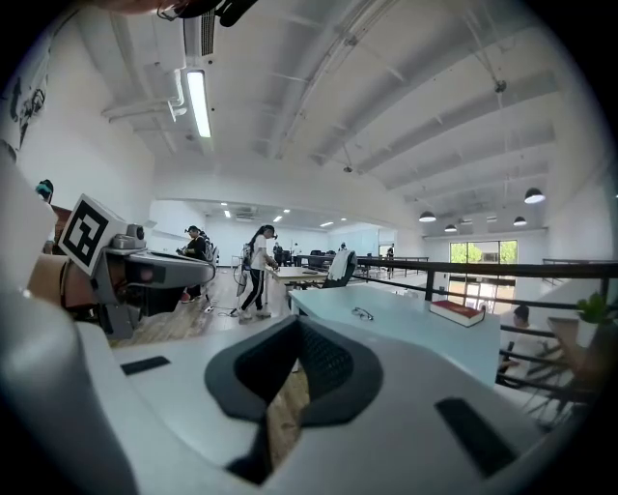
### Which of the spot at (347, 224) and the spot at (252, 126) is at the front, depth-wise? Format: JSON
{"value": "spot at (252, 126)"}

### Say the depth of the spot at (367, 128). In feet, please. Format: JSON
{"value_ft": 8.3}

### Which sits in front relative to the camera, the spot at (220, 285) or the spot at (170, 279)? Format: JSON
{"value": "spot at (170, 279)"}

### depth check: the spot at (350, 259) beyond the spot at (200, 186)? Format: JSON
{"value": false}

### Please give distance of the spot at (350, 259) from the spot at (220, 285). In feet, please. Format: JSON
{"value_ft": 12.8}

